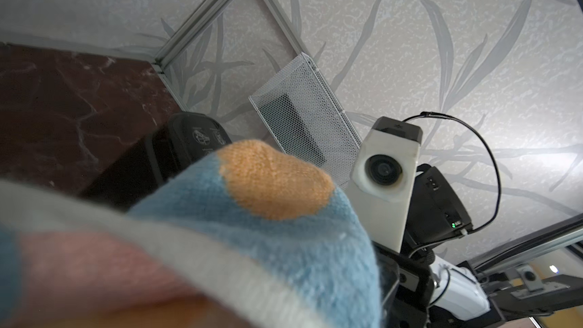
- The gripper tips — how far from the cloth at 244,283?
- 2.0 inches.
